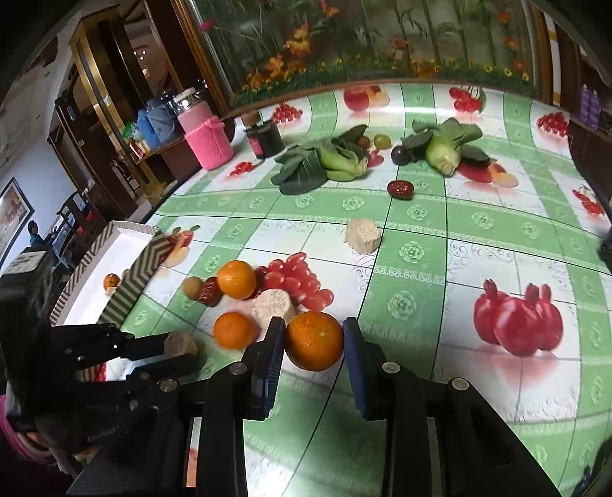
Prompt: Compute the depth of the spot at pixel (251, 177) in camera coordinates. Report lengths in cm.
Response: 35.0 centimeters

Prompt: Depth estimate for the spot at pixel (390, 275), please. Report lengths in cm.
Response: 17.3 centimeters

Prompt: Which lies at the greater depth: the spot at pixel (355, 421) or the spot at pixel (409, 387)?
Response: The spot at pixel (355, 421)

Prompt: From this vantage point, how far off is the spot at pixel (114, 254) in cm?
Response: 32.2 centimeters

